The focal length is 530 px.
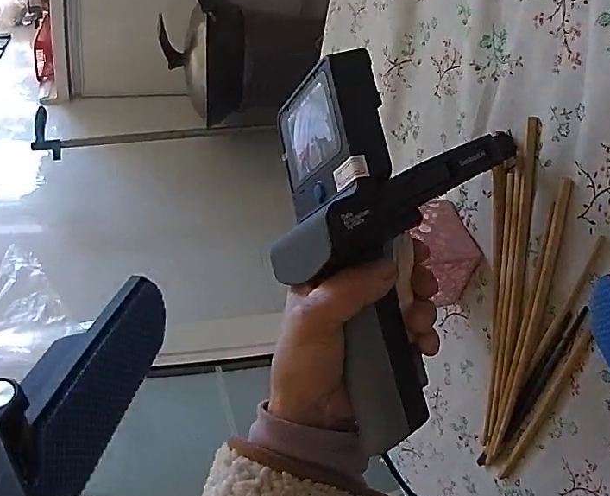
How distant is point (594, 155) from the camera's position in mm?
281

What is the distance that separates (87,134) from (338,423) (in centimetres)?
121.7

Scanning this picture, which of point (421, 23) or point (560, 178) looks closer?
point (560, 178)

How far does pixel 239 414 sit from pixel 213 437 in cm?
5.4

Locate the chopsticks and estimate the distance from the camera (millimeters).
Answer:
(531,297), 349 millimeters

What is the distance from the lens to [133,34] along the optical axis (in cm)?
128.5

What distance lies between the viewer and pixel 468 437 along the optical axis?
467 millimetres

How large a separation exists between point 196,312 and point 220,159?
47.0 centimetres

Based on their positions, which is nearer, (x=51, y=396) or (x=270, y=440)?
(x=51, y=396)

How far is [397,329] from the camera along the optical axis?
277mm

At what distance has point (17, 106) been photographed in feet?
4.31

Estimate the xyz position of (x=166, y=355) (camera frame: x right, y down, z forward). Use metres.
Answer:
(-0.209, 0.166, 0.774)

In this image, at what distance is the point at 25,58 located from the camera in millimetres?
1492

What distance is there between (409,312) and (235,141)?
1135 mm

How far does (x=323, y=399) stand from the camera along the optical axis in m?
0.28

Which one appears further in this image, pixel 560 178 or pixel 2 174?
pixel 2 174

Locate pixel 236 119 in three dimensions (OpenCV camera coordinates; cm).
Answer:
(-17.0, -30.6, 126.6)

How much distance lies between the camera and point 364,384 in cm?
27.2
